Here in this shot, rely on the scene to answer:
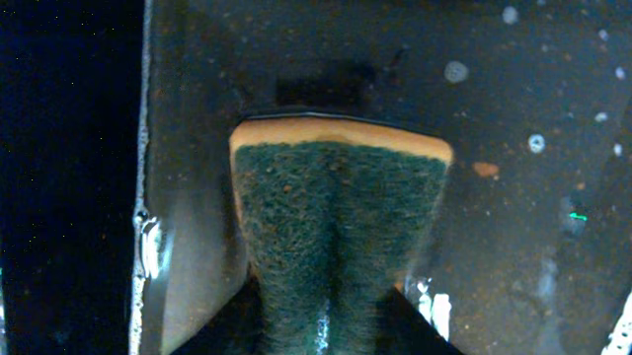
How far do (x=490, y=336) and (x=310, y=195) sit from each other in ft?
0.293

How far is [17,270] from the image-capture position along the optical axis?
0.067 meters

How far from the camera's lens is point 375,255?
3.26 inches

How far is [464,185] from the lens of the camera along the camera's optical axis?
101 mm

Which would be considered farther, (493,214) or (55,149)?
(493,214)

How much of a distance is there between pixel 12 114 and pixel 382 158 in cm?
7.6

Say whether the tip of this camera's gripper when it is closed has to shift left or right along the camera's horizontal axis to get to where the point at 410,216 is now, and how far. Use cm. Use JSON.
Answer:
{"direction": "right", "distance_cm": 2.4}

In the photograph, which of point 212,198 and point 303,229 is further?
point 212,198

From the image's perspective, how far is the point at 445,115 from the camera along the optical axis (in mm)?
96

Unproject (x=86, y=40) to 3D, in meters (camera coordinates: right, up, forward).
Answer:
(-0.053, 0.032, 0.073)

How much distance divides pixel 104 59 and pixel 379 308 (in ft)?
0.300

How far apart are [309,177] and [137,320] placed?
3.43 inches

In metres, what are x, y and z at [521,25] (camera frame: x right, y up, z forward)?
(0.058, 0.043, 0.090)

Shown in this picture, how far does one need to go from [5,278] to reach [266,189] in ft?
0.184

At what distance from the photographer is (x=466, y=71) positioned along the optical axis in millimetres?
93

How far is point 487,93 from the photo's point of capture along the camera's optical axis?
9.4 cm

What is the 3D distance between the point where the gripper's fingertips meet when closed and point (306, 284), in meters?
0.014

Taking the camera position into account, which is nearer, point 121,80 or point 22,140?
point 22,140

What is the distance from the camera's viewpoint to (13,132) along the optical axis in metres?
0.061

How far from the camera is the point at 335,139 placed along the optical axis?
0.254 feet

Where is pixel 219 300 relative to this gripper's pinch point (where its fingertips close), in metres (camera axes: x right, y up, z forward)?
(-0.033, -0.009, 0.015)

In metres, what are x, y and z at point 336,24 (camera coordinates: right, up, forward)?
(0.005, 0.044, 0.090)

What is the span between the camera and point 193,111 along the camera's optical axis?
0.096 meters

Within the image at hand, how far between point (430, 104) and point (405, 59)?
0.049 ft

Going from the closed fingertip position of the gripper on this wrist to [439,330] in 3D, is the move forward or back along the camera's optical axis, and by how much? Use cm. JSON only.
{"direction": "forward", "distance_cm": 1.8}
